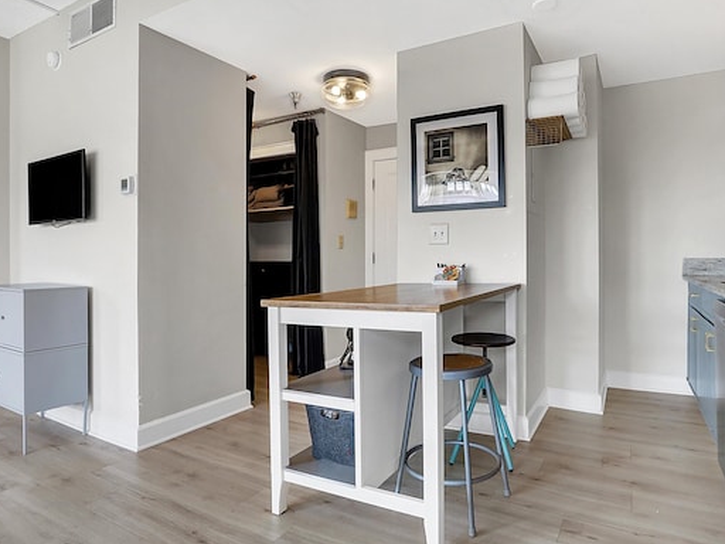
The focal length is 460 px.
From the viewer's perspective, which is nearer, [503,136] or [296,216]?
[503,136]

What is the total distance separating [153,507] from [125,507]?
0.12 meters

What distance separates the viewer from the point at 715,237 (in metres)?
3.16

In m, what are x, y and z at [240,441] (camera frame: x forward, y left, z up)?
(2.70, 0.69, -0.96)

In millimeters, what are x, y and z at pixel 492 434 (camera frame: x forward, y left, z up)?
(2642, -753, -935)

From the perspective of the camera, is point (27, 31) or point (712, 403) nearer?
point (712, 403)

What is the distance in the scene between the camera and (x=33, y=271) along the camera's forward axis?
336 centimetres

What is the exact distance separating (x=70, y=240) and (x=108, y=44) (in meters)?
1.23

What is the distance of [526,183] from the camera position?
250 cm

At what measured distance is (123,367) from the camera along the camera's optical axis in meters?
2.70

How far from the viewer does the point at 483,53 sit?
2587 millimetres

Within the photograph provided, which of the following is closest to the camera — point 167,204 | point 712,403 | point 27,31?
point 712,403

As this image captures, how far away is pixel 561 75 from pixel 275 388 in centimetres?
223

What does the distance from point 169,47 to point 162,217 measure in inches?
39.5

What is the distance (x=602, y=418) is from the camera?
9.34ft

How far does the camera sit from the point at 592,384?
9.74 feet

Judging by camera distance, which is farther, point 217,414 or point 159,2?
point 217,414

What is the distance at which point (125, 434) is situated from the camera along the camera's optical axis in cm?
267

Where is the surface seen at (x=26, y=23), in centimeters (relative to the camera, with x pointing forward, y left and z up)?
(325, 231, 171)

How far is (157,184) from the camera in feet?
8.82

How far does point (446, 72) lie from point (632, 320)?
2.34m

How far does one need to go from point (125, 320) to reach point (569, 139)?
2958 mm

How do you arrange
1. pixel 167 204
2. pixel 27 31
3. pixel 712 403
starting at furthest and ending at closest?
pixel 27 31 → pixel 167 204 → pixel 712 403
